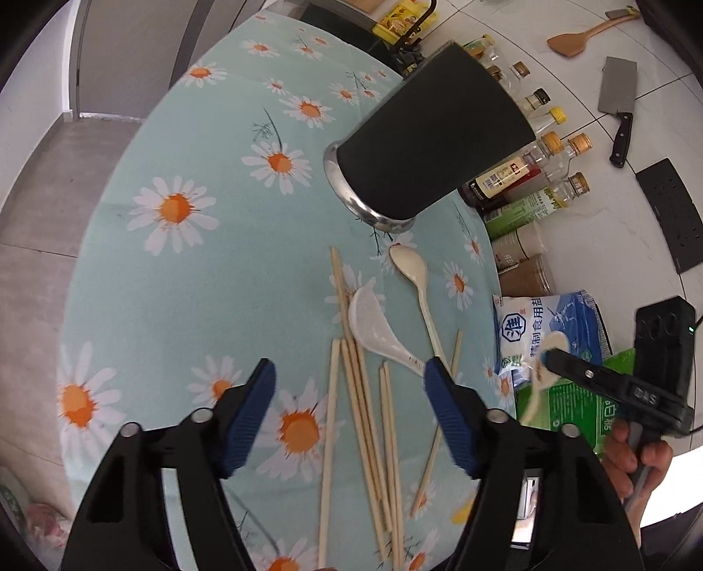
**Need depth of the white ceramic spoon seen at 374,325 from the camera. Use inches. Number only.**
7.3

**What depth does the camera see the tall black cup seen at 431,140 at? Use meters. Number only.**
0.167

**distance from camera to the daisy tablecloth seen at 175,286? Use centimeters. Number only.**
13.1

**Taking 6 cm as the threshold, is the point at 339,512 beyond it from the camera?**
yes

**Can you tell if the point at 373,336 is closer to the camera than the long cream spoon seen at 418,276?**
yes

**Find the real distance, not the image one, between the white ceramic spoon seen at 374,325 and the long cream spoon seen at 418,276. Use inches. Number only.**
3.0

